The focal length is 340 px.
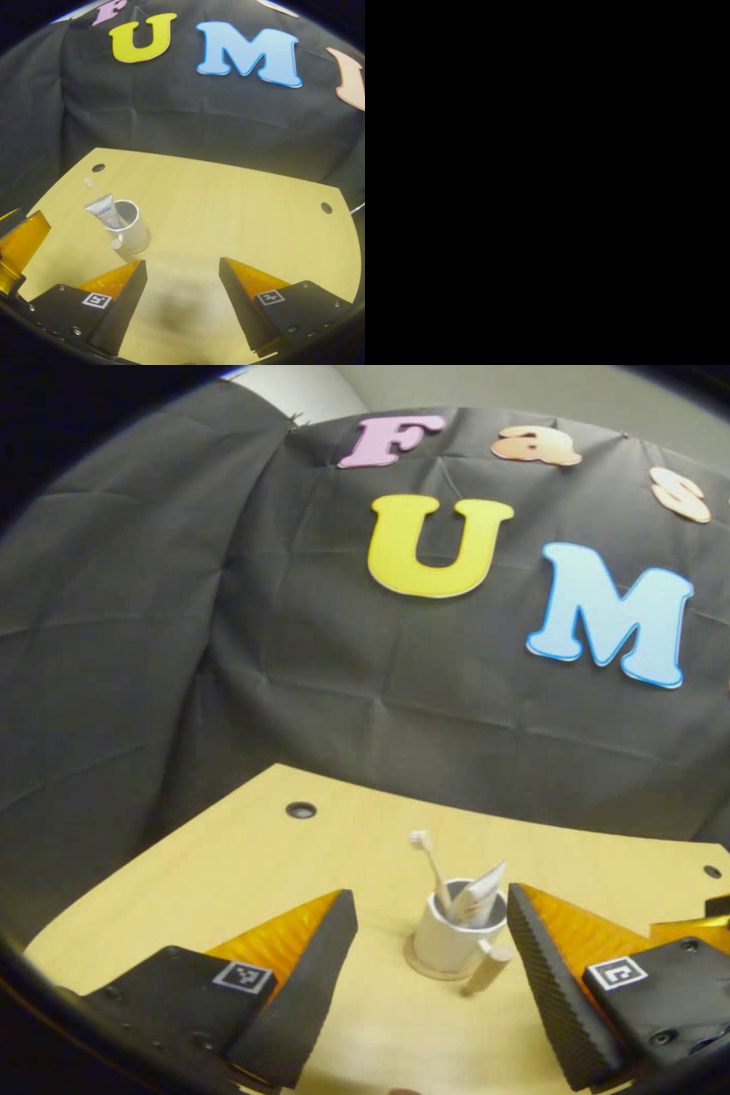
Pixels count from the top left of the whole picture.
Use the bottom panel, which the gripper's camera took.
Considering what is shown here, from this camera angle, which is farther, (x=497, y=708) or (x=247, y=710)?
(x=247, y=710)

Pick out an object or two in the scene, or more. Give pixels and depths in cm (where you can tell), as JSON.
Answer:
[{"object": "toothbrush", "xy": [427, 861]}, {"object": "toothpaste tube", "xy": [486, 890]}, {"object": "wooden desktop", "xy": [264, 869], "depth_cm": 46.2}, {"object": "round tan coaster", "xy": [418, 966], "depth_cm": 29.8}]

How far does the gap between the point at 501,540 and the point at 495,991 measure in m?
1.005

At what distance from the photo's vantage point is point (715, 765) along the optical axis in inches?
20.31

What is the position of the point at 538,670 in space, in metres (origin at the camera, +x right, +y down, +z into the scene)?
(0.406, -0.166, 0.711)

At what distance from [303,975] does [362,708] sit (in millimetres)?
808

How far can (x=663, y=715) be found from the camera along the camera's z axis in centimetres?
60.6

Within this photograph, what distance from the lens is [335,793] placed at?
730 millimetres

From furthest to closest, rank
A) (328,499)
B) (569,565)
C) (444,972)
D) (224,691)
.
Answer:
1. (224,691)
2. (328,499)
3. (569,565)
4. (444,972)

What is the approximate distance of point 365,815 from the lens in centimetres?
65.3

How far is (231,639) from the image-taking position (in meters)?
0.964

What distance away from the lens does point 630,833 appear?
681mm

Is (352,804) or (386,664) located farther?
(386,664)

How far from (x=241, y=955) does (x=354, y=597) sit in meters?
0.881

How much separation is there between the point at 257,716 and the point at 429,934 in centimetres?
84.6

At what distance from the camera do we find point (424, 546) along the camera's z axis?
29.46 inches

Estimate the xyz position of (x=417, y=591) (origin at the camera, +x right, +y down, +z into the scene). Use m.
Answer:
(0.116, -0.401, 0.780)

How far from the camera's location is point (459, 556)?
0.723 m
